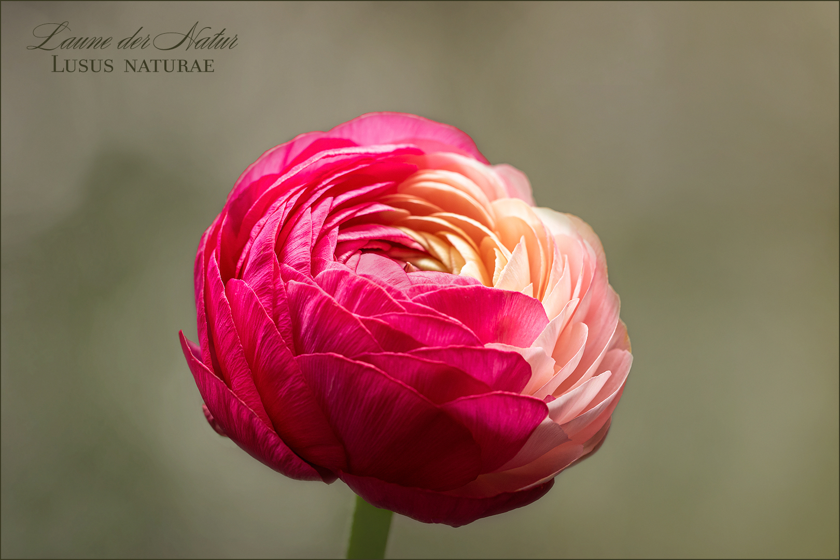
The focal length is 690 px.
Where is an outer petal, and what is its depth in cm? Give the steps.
Position in the image: (439, 501)
Edge pixels: (342, 479), (542, 496)
Size in the image = sqrt((542 - 342)^2 + (496 - 479)^2) = 201 px
True size ≈ 3.0 cm
Distance = focal length * true size / size in the image = 690 * 3.0 / 201 = 10.3 cm
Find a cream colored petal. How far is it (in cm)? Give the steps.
Position in the image: (539, 231)
Edge pixels: (511, 198), (544, 292)
Size in the image = sqrt((544 - 511)^2 + (292 - 198)^2) = 100 px
True size ≈ 1.8 cm
Distance = focal length * true size / size in the image = 690 * 1.8 / 100 = 12.4 cm
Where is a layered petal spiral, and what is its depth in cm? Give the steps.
Position in the image: (406, 321)
Edge pixels: (207, 230), (607, 418)
Size in the image = sqrt((607 - 207)^2 + (418 - 230)^2) = 442 px
True size ≈ 6.8 cm
Distance = focal length * true size / size in the image = 690 * 6.8 / 442 = 10.6 cm
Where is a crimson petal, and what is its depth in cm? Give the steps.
Position in the image: (390, 427)
Edge pixels: (297, 359), (469, 480)
Size in the image = sqrt((469 - 297)^2 + (480 - 359)^2) = 210 px
True size ≈ 3.0 cm
Distance = focal length * true size / size in the image = 690 * 3.0 / 210 = 9.9 cm
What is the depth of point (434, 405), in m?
0.10
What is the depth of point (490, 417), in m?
0.10
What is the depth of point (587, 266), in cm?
12.2
